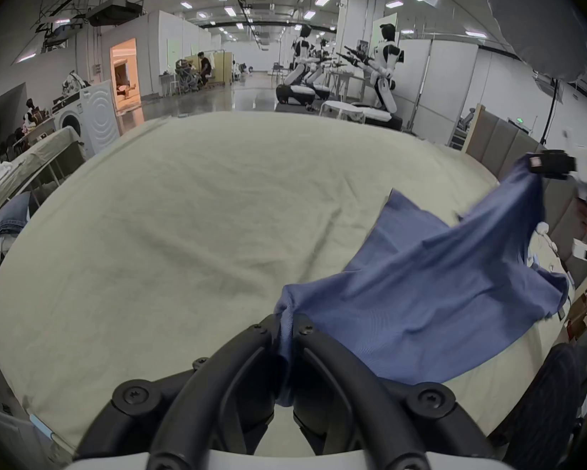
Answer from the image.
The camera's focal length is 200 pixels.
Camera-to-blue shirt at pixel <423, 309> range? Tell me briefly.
178 mm, roughly.
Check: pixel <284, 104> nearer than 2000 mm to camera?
No
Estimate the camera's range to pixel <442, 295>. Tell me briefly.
About 187 mm from the camera.
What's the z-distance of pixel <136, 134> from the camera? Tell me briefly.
It's roughly 596 mm from the lens.
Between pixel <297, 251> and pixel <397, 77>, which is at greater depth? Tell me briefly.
That's pixel <397, 77>.
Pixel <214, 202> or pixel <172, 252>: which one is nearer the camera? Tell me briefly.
Pixel <172, 252>.
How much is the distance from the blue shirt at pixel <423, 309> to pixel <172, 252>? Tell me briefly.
approx 310 mm
